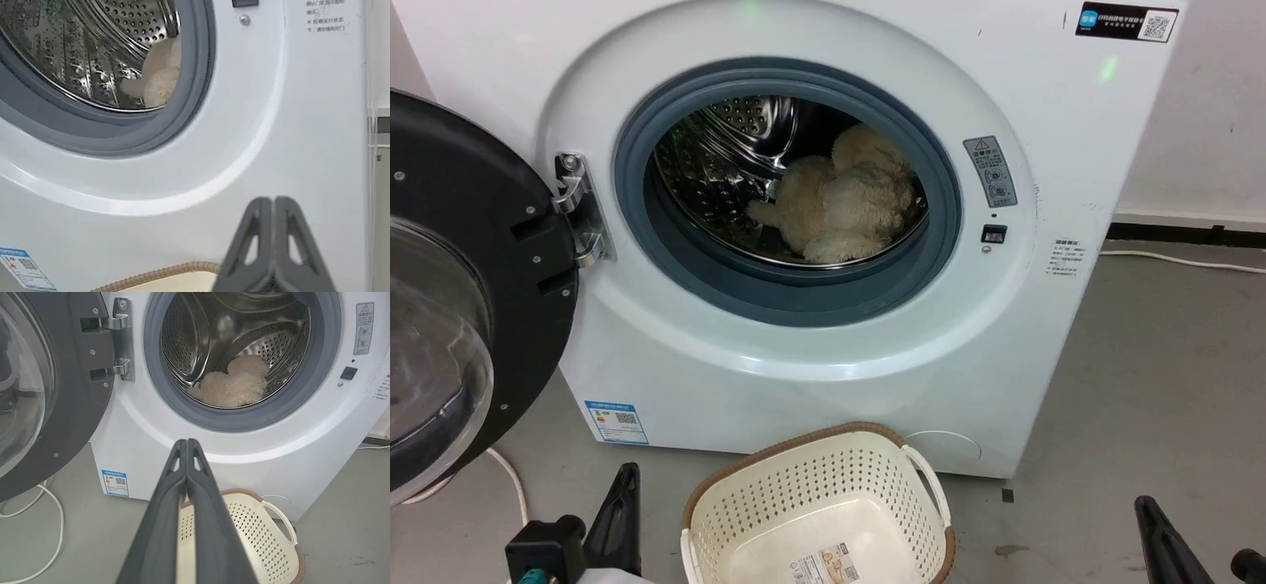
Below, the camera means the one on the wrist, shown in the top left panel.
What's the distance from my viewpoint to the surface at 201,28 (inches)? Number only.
15.1

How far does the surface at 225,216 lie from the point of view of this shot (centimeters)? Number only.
48.9

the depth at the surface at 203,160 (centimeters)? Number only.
47.4

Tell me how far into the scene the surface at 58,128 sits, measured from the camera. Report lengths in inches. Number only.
21.4

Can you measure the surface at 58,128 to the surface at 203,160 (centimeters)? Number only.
19.0

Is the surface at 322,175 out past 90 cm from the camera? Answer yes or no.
no

